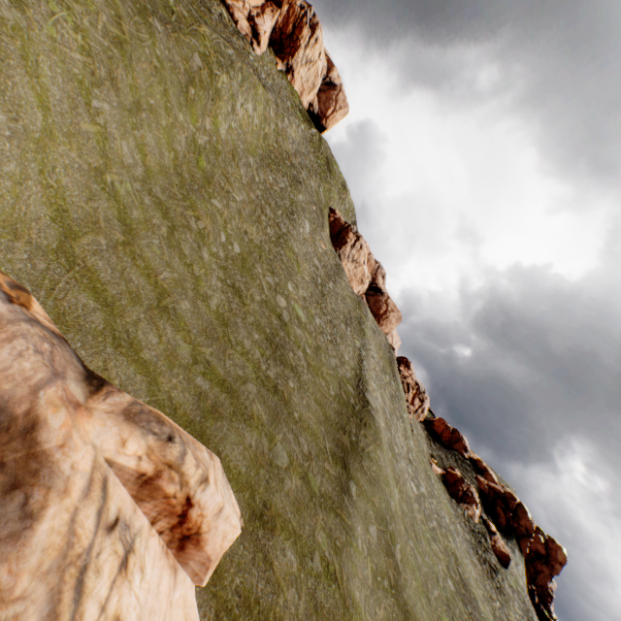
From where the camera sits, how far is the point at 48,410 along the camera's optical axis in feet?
19.5

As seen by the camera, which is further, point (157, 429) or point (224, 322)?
point (224, 322)

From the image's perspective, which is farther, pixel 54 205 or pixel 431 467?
pixel 431 467

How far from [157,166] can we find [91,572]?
18.4 meters

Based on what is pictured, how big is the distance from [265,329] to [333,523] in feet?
39.5

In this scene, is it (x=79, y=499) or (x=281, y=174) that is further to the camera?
(x=281, y=174)

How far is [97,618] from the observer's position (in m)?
5.37

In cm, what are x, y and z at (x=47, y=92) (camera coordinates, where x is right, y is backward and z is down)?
(-925, -1090, -765)

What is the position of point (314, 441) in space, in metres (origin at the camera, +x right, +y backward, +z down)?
(0.27, -19.03, 8.06)

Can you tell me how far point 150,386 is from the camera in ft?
38.4

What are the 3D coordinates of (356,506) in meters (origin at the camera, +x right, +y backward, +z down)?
(2.78, -18.75, 11.87)

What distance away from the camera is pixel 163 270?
50.4 ft

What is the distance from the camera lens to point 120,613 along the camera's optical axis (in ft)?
19.6

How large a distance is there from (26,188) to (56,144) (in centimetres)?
258

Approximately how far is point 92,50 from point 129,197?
245 inches

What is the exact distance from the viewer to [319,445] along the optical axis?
1925 centimetres

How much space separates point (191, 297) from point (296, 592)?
44.6ft

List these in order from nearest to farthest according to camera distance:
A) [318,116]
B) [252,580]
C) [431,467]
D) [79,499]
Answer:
1. [79,499]
2. [252,580]
3. [431,467]
4. [318,116]

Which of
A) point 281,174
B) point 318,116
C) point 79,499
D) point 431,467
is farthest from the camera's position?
point 318,116

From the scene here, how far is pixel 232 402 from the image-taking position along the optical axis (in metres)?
15.1

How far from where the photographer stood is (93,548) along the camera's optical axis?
5.80 meters

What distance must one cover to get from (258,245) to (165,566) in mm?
22590

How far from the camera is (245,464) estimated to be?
44.5 feet
